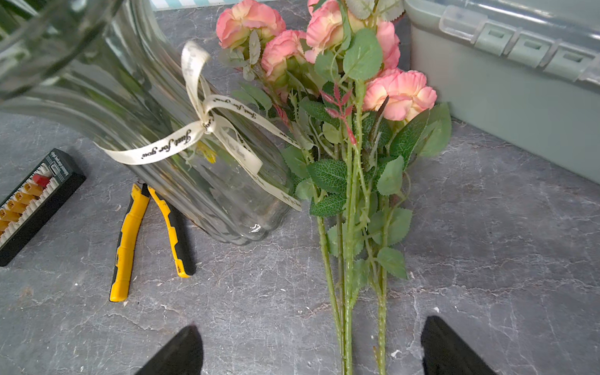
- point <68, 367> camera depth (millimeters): 270
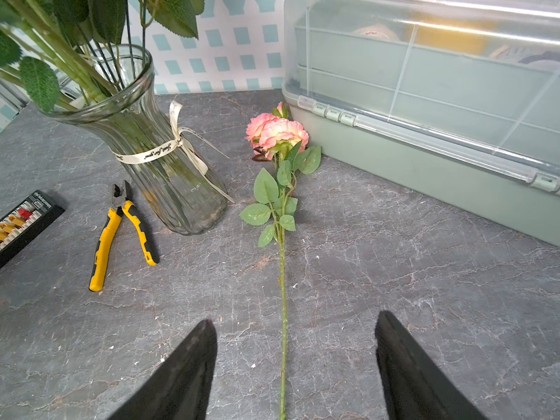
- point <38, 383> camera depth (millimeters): 303
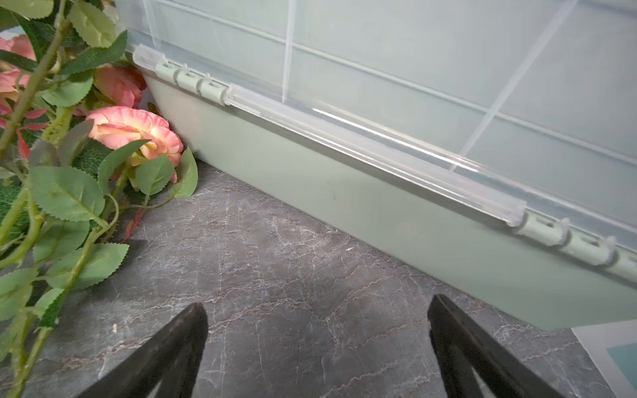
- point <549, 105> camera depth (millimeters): 102
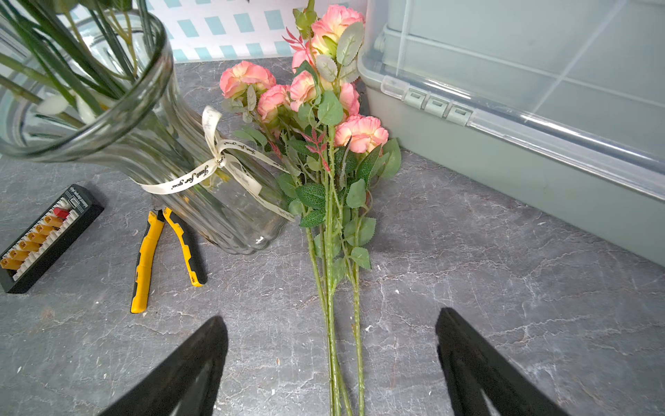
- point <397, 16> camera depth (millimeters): 191
